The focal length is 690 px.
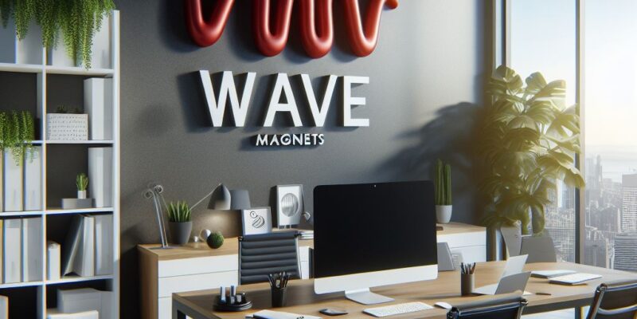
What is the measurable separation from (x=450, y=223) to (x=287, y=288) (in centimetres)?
308

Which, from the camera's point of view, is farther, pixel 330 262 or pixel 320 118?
pixel 320 118

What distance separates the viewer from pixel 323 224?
3.17 m

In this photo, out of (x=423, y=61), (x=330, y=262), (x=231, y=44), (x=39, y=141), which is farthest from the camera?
(x=423, y=61)

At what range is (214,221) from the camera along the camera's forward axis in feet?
17.7

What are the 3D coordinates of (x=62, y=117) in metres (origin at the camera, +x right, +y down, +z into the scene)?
(-1.68, -0.27, 4.52)

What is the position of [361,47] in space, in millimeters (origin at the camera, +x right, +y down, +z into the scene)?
(371, -957, 5895)

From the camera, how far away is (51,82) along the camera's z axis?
4770mm

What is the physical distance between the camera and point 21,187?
437cm

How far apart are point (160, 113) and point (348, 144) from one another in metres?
1.69

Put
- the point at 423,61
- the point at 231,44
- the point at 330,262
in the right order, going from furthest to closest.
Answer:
1. the point at 423,61
2. the point at 231,44
3. the point at 330,262

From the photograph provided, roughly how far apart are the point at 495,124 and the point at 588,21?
3.84ft

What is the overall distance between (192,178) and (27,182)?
127 cm

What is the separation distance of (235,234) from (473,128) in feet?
8.67

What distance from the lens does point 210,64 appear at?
17.5 ft

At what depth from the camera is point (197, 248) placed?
487 centimetres

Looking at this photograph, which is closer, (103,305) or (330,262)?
(330,262)

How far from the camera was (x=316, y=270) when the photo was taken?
10.2 ft

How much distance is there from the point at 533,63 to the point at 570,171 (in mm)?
1199

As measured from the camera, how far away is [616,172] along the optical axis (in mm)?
5562

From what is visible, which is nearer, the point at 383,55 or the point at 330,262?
the point at 330,262

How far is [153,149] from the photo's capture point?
16.8ft

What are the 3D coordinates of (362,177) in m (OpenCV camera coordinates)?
(0.39, 0.16, 6.10)
